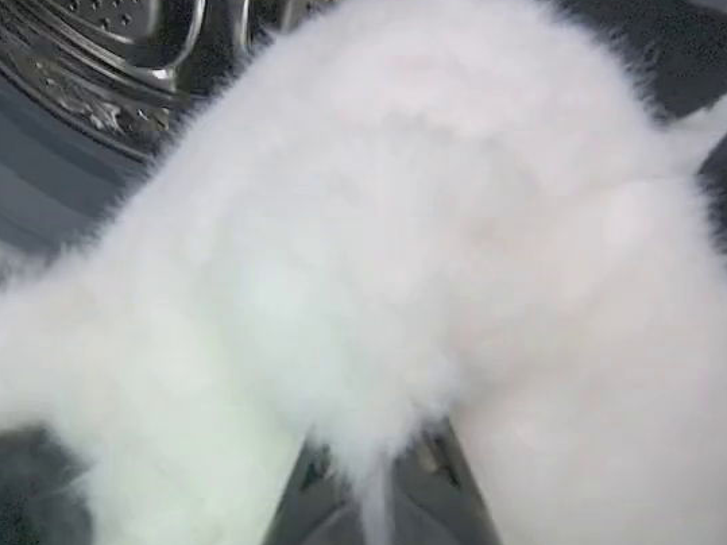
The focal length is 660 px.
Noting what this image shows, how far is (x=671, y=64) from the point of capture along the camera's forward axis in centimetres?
11.9

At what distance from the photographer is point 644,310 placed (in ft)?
0.336

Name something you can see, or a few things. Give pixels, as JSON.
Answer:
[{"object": "drum", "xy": [86, 8]}]

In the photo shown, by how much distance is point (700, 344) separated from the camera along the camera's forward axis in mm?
102

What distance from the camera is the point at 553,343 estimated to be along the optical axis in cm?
10.0

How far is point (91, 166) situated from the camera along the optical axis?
0.280 meters

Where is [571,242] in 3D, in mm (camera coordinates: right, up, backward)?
(33, 5, -105)

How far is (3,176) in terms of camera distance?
0.749ft

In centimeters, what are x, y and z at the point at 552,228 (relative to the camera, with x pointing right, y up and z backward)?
(2.9, 0.7, -10.4)

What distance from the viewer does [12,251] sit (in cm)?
24.8

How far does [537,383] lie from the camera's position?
3.88 inches
